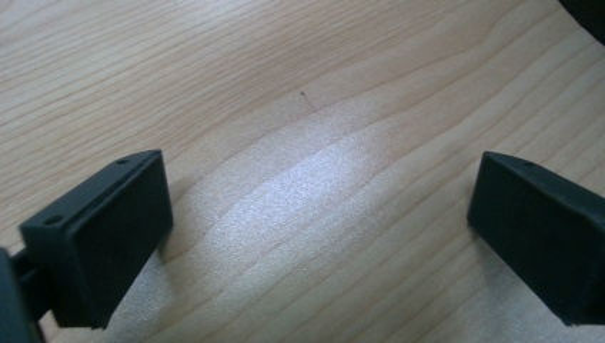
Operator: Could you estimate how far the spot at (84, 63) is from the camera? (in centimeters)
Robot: around 11.5 cm
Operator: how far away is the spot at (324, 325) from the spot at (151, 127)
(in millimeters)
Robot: around 85 mm
